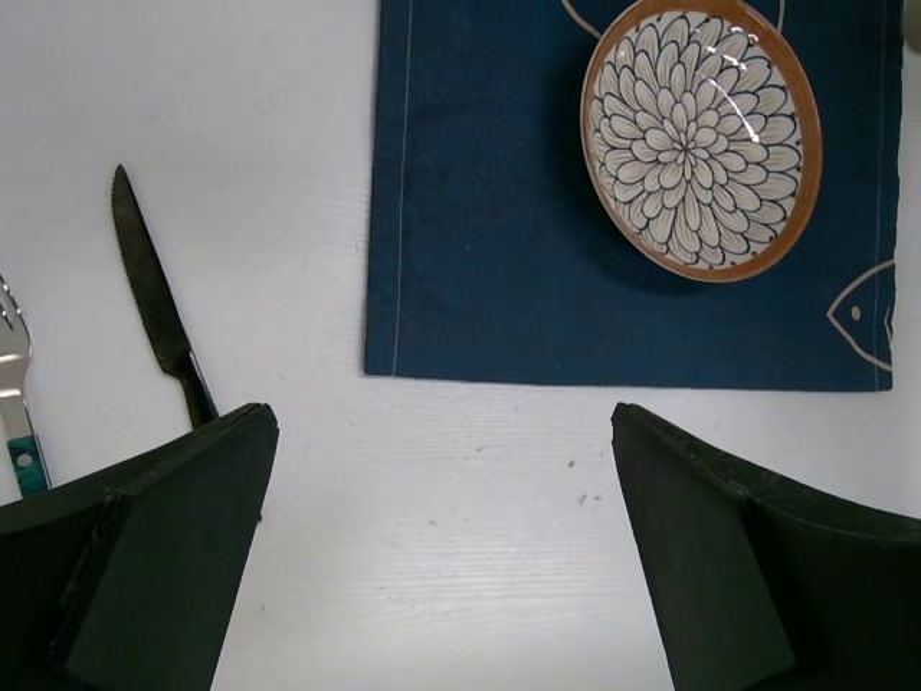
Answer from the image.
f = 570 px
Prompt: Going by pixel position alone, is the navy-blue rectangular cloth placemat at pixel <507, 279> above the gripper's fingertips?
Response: Yes.

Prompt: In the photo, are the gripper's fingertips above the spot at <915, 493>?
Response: Yes.

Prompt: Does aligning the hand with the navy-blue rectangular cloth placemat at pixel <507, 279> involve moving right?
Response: Yes

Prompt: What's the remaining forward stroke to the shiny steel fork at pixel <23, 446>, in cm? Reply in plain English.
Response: Along the tool axis, the shiny steel fork at pixel <23, 446> sits beyond the tool tip by 6.5cm.

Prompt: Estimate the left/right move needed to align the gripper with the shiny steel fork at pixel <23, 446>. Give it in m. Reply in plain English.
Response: The lateral offset of the shiny steel fork at pixel <23, 446> from the gripper fingertips is 0.224m to the left.

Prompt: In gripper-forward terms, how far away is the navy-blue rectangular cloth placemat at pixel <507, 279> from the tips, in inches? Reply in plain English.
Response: To be level with the navy-blue rectangular cloth placemat at pixel <507, 279>, the gripper must still advance 7.7in.

